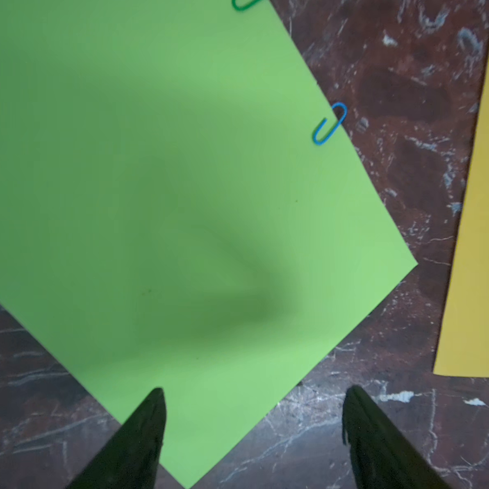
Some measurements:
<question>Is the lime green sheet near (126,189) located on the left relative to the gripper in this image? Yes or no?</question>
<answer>Yes</answer>
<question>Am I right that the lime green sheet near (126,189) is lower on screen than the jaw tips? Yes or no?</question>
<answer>No</answer>
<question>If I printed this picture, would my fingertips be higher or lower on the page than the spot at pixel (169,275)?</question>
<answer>Lower</answer>
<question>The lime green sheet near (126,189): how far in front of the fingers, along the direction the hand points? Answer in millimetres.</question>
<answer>Around 43 millimetres</answer>
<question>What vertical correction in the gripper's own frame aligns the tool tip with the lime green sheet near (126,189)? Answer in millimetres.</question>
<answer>56 millimetres up</answer>
